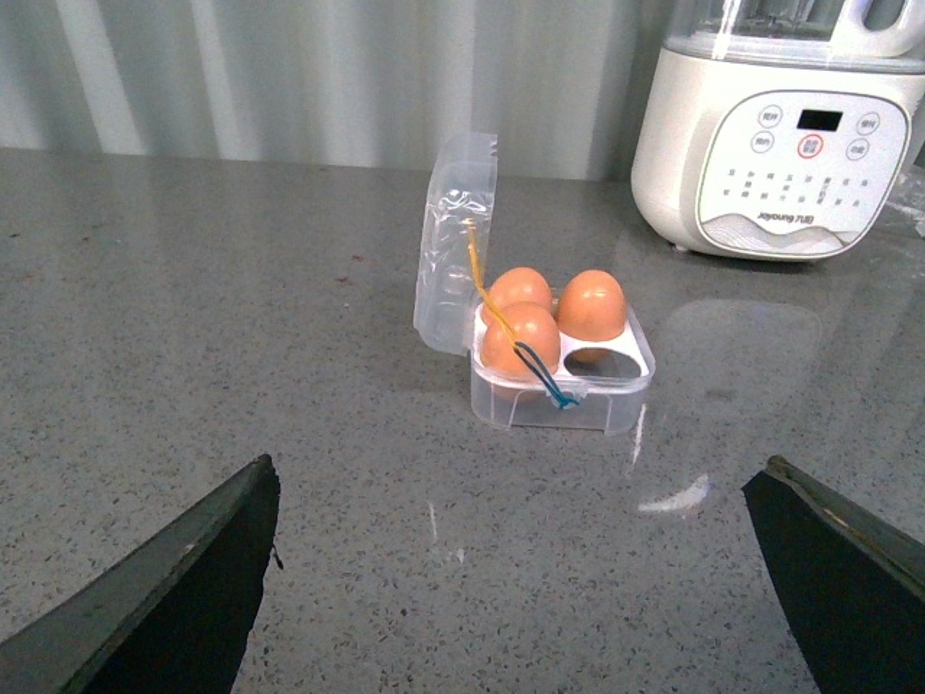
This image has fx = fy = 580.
**Suppose a toy car drives from the box near (609, 389) straight to the photo's right side. Does it have to cross the middle of the photo?**
no

**If this image were projected onto a see-through screen, is the box near (609, 389) on the left or right for viewers behind the screen?**
left

